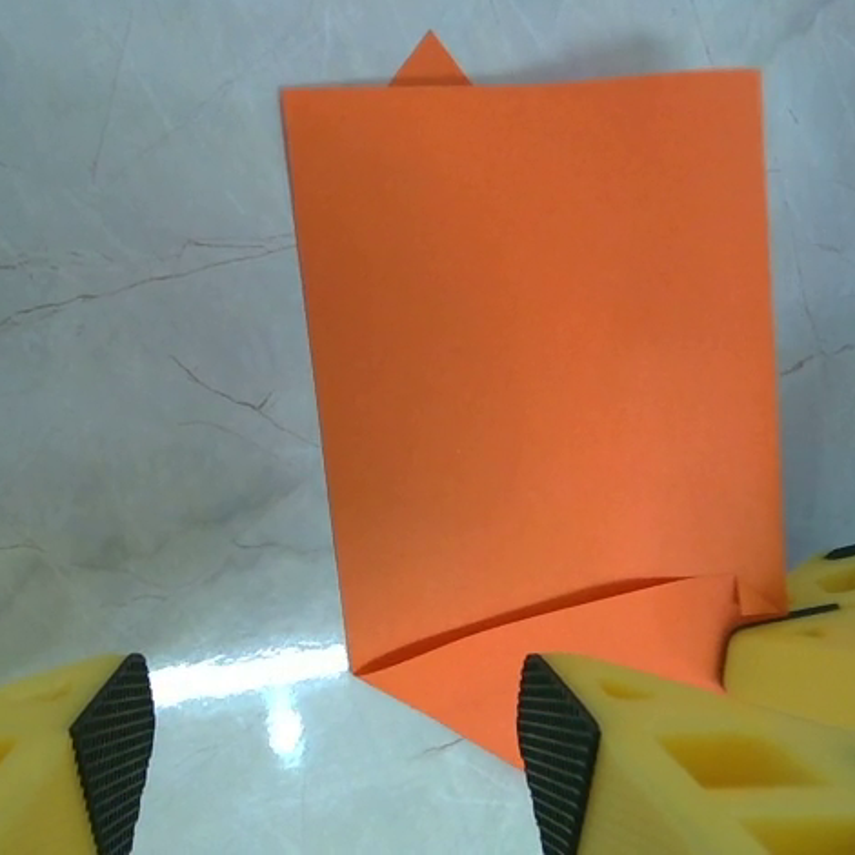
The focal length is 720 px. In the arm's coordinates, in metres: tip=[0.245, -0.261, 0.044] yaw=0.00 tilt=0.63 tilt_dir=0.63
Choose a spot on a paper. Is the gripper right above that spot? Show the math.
Paper: at (539, 290)
Going straight down, the gripper lands at: (245, 622)
Gap right in the image ≈ 0.059 m
Gap up in the image ≈ 0.055 m
Image right, in the arm's axes = (cos(yaw), sin(yaw)) = (cos(0.00), sin(0.00)) = (1.000, 0.000)
Image up, in the arm's axes = (-sin(yaw), cos(yaw)) = (0.000, 1.000)
Move = gap right × image right + gap up × image up = 0.059 × (1.000, 0.000) + 0.055 × (0.000, 1.000) = (0.059, 0.055) m
Target = tip + move = (0.245, -0.261) + (0.059, 0.055) = (0.304, -0.206) m
Distance to move = √(0.059² + 0.055²) = 0.081 m
Lined up (within 0.02 m)? 0.081 ≥ 0.02, so no
